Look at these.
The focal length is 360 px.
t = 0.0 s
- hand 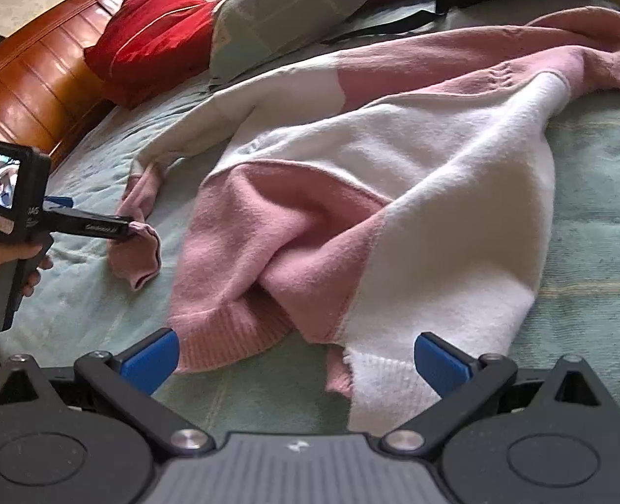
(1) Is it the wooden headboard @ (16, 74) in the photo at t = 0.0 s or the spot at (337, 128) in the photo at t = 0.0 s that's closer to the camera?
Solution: The spot at (337, 128) in the photo at t = 0.0 s.
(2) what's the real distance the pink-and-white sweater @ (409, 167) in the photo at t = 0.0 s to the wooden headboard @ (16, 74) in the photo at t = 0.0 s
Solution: 143.8 centimeters.
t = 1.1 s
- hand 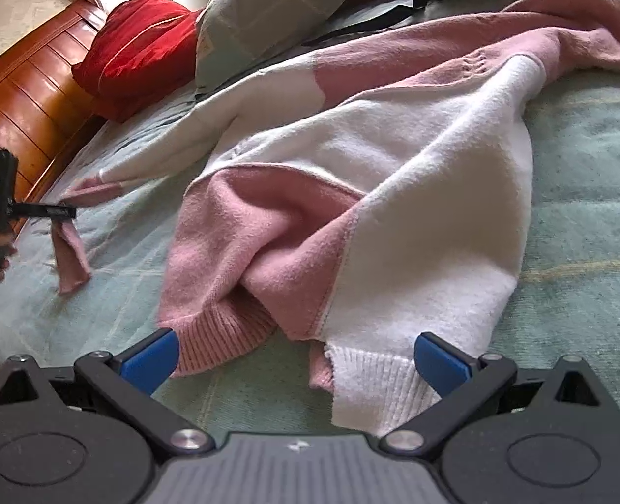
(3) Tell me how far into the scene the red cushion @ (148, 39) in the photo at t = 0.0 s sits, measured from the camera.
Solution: 91.4 centimeters.
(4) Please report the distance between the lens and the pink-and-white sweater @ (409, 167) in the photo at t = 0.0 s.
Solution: 25.1 centimeters.
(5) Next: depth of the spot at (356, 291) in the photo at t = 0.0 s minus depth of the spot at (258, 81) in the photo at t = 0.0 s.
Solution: -19.2 centimeters.
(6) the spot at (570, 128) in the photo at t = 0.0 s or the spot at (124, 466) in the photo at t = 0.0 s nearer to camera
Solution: The spot at (124, 466) in the photo at t = 0.0 s.
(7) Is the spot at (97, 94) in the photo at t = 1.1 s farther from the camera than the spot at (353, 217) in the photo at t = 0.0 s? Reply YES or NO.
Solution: YES.
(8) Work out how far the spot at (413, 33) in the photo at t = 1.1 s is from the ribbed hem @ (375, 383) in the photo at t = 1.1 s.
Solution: 34.0 centimeters.
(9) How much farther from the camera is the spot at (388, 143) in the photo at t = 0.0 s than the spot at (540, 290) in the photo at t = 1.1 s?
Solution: 9.9 centimeters.
